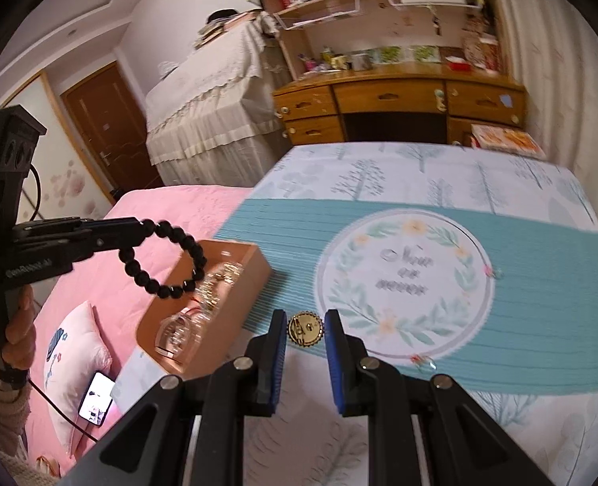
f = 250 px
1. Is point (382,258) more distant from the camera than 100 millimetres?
yes
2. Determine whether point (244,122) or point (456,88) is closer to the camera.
point (456,88)
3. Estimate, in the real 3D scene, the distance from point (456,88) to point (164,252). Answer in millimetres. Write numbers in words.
one thousand one hundred ninety-seven millimetres
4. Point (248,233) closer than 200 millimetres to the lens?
no
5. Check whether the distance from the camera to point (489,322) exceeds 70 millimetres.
yes
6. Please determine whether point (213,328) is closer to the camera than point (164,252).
yes
